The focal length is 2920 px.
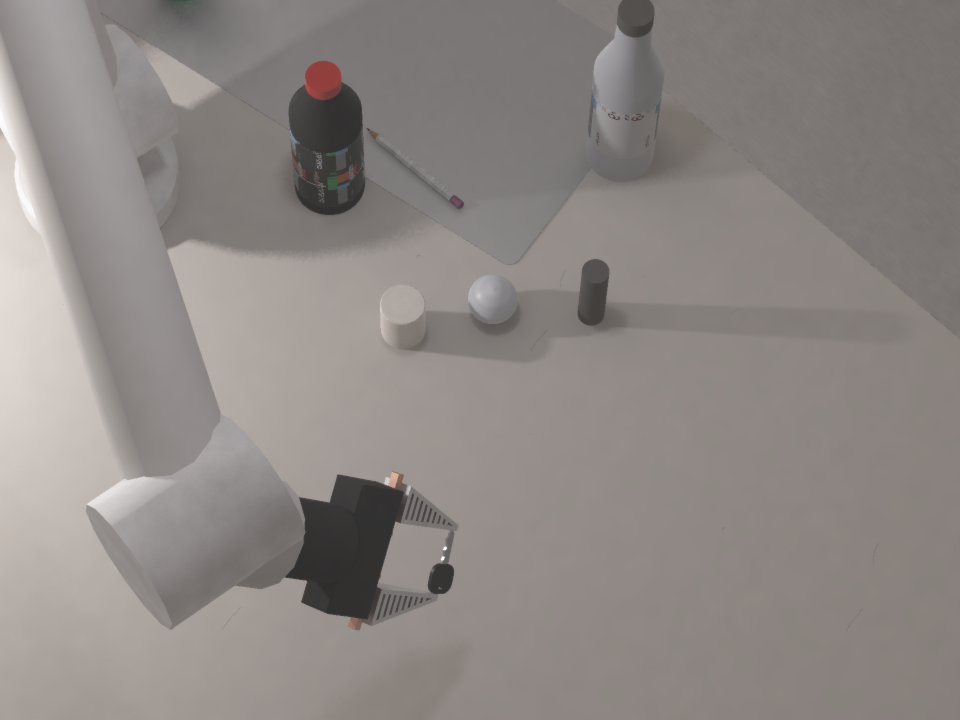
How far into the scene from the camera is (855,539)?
95.99 inches

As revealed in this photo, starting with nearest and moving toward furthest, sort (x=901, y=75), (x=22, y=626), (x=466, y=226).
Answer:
(x=22, y=626) → (x=466, y=226) → (x=901, y=75)

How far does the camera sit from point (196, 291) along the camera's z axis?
2.53 m

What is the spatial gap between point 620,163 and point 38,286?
1.695 feet

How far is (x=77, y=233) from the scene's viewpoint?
6.872ft

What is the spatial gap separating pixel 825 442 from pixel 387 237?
421mm

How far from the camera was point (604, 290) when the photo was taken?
2469 millimetres

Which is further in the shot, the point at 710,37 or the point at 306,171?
the point at 710,37

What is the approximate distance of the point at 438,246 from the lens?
2.55 meters

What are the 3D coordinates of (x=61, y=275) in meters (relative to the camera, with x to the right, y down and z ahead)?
(-0.302, -0.061, 2.107)

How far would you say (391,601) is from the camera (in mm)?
2254

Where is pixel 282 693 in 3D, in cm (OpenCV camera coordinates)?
(-16.0, 27.1, 237.1)

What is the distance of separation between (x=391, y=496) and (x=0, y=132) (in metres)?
0.60

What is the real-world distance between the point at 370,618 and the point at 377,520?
0.08 meters

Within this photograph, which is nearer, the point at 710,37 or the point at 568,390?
the point at 568,390

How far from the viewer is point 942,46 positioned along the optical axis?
3.49m

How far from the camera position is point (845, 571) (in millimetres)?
2426
